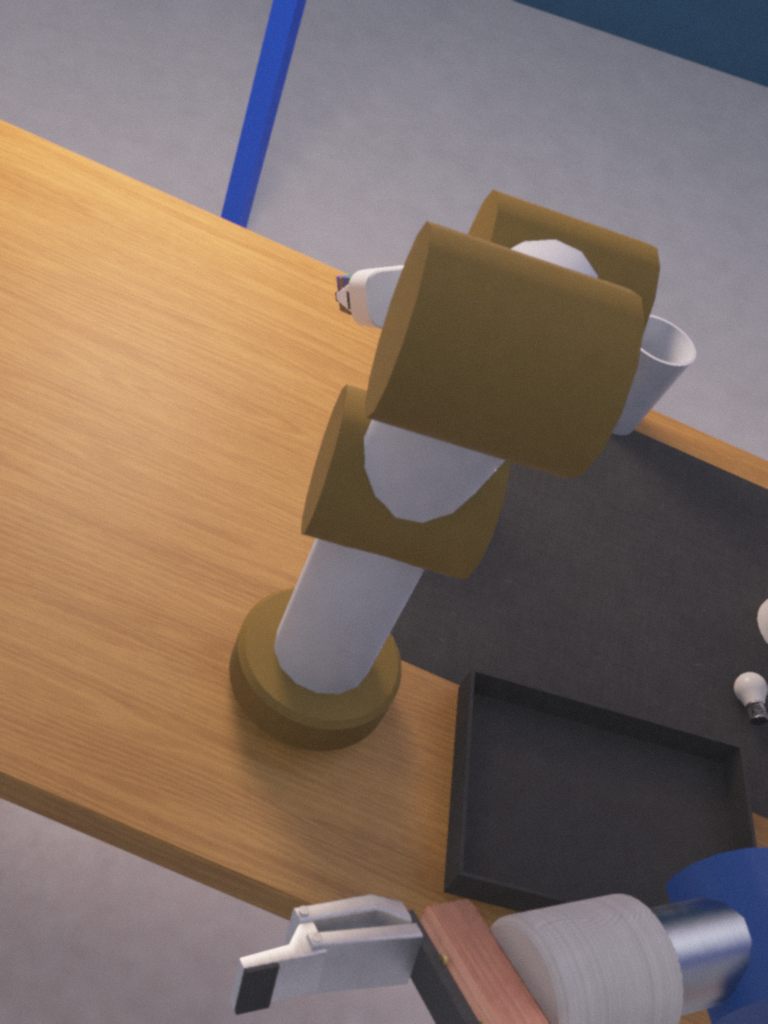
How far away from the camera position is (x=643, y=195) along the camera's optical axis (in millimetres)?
3030

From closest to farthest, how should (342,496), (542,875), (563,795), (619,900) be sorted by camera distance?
(619,900) → (342,496) → (542,875) → (563,795)

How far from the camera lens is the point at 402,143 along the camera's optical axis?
9.174 feet

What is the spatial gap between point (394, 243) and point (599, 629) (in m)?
1.769

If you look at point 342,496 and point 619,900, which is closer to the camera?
point 619,900

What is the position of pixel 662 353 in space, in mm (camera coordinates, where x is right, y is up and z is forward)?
(258, 147, 1017)

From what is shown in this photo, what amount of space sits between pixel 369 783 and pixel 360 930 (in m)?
0.248

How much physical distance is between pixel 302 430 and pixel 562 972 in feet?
1.782

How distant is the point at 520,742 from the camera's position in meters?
0.758

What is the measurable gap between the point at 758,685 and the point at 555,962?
0.453 meters

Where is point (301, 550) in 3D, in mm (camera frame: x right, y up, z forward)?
(-61, -29, 816)

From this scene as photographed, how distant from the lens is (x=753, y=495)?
3.401ft

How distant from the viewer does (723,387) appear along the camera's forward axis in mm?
2509

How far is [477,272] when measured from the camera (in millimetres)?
426

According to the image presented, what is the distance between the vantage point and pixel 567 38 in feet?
11.874

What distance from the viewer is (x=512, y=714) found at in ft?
2.533

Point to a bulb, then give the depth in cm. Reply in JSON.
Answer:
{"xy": [752, 696], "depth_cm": 83.5}

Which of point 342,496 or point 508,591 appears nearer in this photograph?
point 342,496
